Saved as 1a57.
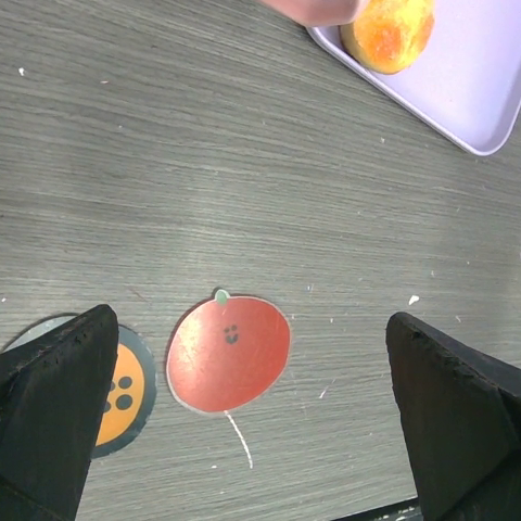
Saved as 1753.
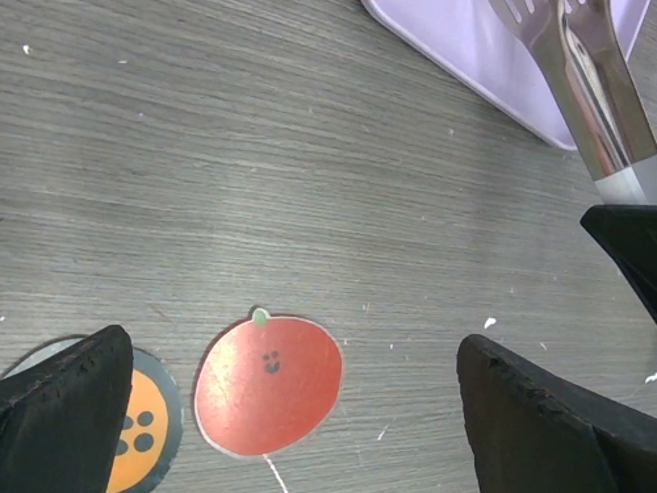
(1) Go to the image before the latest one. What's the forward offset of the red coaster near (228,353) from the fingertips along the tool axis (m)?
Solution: 0.066 metres
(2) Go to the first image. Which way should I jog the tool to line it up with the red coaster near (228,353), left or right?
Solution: Left
